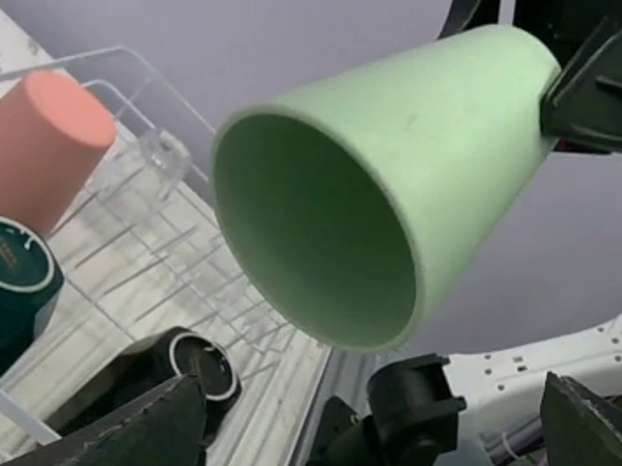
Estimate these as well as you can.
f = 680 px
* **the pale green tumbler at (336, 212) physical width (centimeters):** 7.7
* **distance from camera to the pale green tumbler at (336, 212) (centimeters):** 25.5
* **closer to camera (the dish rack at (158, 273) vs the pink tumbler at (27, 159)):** pink tumbler
